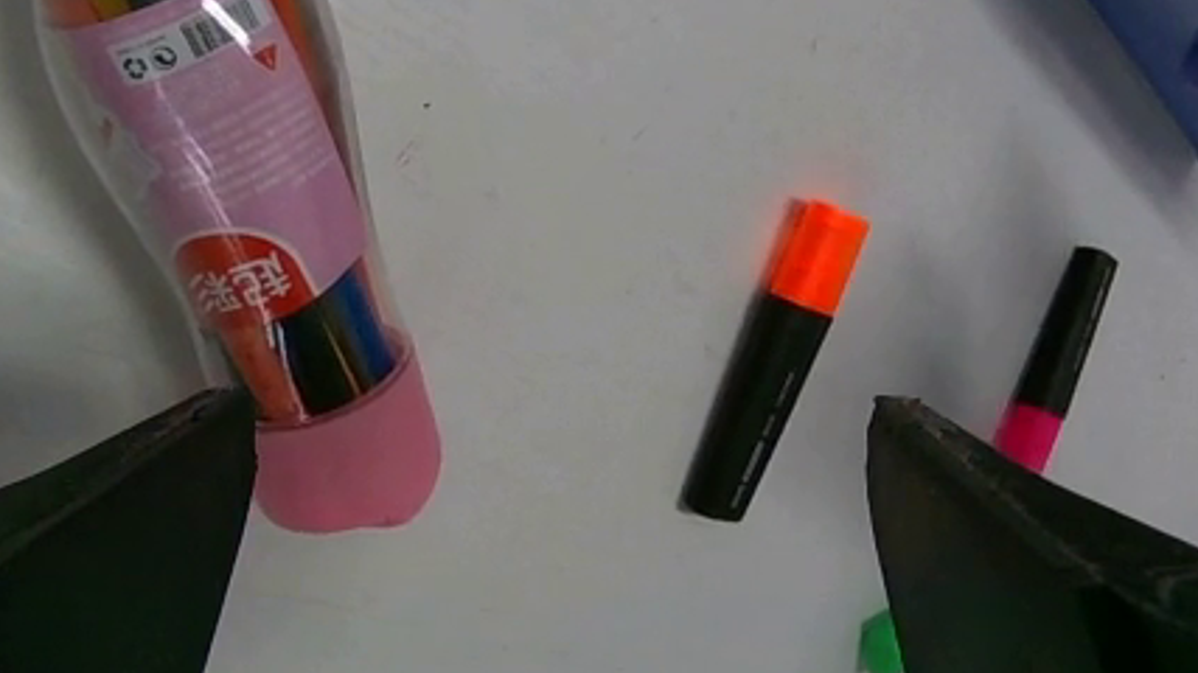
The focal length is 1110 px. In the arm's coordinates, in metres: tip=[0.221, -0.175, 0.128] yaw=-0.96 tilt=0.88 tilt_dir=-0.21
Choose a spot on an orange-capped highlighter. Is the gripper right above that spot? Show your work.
Orange-capped highlighter: at (823, 239)
Going straight down, the gripper lands at: (301, 288)
Gap right in the picture ≈ 0.181 m
Gap up in the picture ≈ -0.030 m, after correcting for the viewing angle (in raw pixels, the point is above the landing spot)
Picture right, in the arm's axes = (cos(yaw), sin(yaw)) = (cos(-0.96), sin(-0.96)) = (0.574, -0.819)
Picture up, in the arm's axes = (-sin(yaw), cos(yaw)) = (0.819, 0.574)
Move = gap right · picture right + gap up · picture up = 0.181 · (0.574, -0.819) + (-0.030) · (0.819, 0.574) = (0.079, -0.165) m
Target = tip + move = (0.221, -0.175) + (0.079, -0.165) = (0.300, -0.340) m
Length of the move = √(0.079² + (-0.165)²) = 0.183 m
Lined up (within 0.02 m)? 0.183 ≥ 0.02, so no
